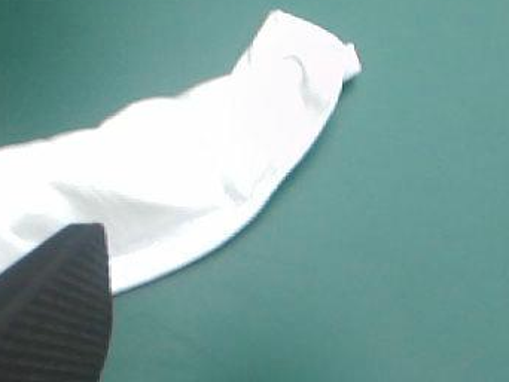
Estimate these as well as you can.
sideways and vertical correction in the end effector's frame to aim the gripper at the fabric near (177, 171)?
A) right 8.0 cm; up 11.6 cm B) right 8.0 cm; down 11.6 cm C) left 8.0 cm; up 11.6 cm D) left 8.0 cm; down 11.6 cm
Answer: D
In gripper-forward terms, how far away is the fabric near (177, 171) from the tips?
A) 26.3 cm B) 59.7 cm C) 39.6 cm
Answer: A
